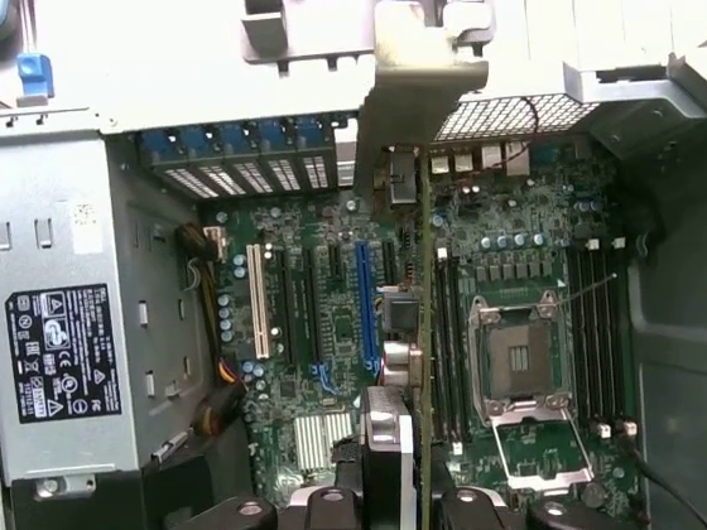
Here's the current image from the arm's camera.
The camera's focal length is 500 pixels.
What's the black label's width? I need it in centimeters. 5 cm.
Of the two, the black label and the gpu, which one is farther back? The black label.
